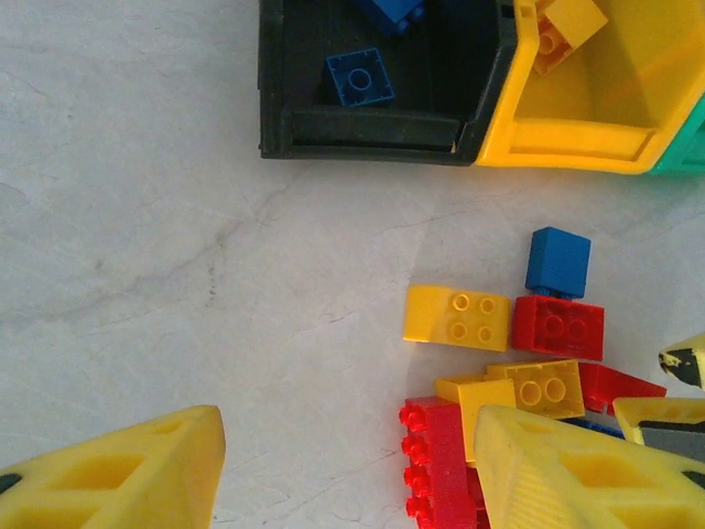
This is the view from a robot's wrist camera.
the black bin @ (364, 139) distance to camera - 9 inches.
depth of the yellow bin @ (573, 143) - 10 inches.
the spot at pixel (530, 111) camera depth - 11 inches.
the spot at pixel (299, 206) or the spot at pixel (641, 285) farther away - The spot at pixel (641, 285).
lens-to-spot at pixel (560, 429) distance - 3 inches.
